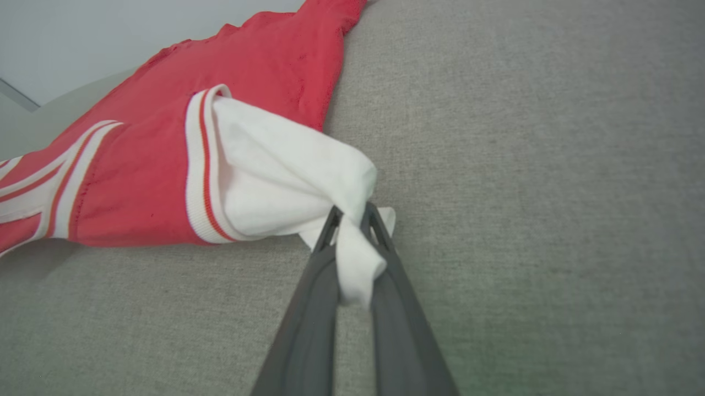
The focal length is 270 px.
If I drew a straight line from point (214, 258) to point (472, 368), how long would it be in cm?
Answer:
13.6 cm.
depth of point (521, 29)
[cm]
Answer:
19.0 cm.
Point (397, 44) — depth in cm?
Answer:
21.5 cm.
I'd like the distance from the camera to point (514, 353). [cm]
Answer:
9.9 cm.
